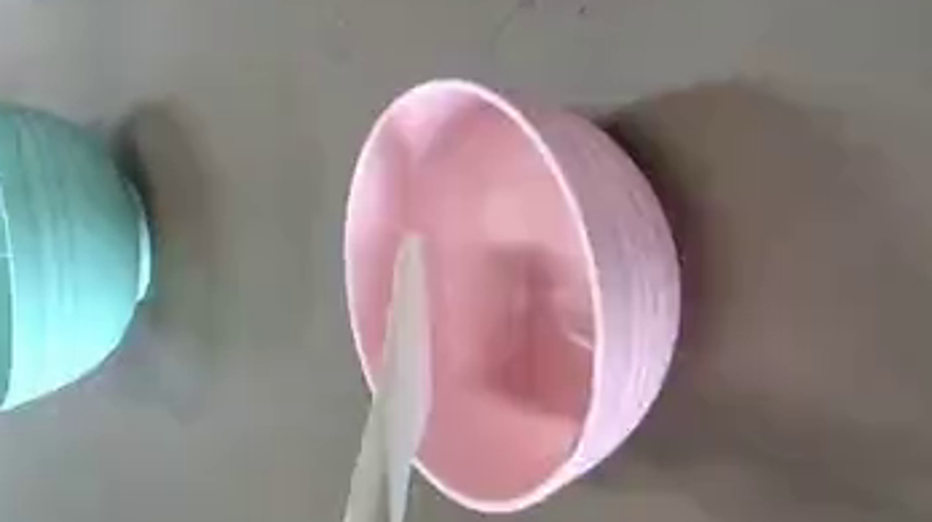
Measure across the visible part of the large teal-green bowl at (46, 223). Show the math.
Real size: about 16.4 cm
Opposite edges: (31, 112), (70, 382)
Size in the image = sqrt((70 - 31)^2 + (382 - 112)^2) = 273 px
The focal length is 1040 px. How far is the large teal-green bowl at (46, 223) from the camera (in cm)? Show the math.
Depth = focal length * real size / size in the image = 1040 * 16.4 / 273 = 62.5 cm
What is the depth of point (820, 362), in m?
0.257
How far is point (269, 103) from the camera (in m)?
0.503
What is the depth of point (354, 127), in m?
0.436
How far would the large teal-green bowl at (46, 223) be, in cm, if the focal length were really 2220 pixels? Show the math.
Depth = focal length * real size / size in the image = 2220 * 16.4 / 273 = 133.4 cm
